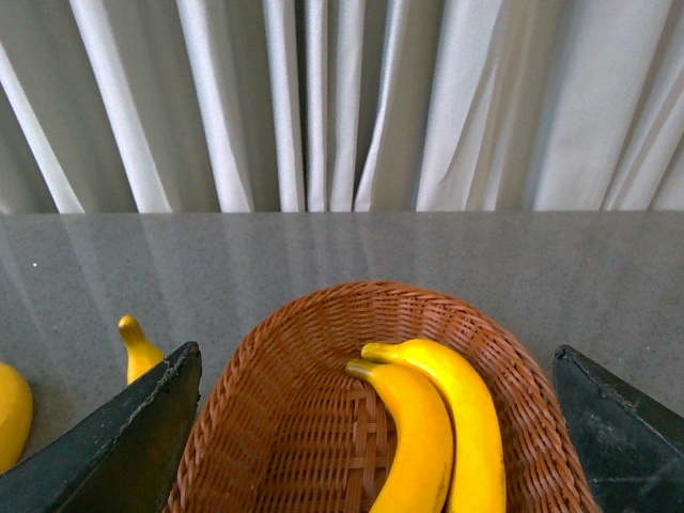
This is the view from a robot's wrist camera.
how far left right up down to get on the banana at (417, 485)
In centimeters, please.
3.7 right, 17.4 down

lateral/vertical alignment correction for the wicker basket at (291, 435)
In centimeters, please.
4.8 left, 21.5 down

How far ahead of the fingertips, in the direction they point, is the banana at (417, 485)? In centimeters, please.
7.6

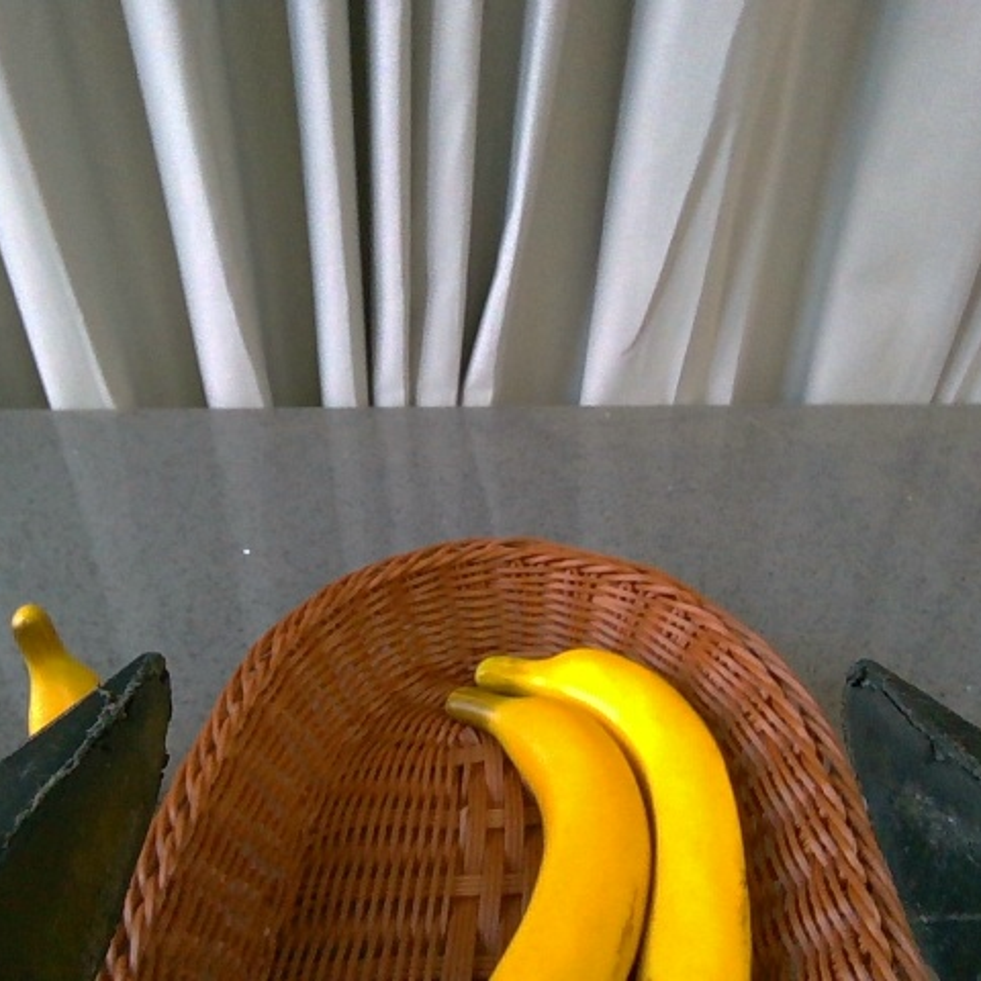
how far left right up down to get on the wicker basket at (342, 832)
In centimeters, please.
4.8 left, 21.6 down

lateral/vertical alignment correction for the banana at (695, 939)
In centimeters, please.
7.2 right, 17.6 down

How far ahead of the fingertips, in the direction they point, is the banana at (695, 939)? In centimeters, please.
7.4

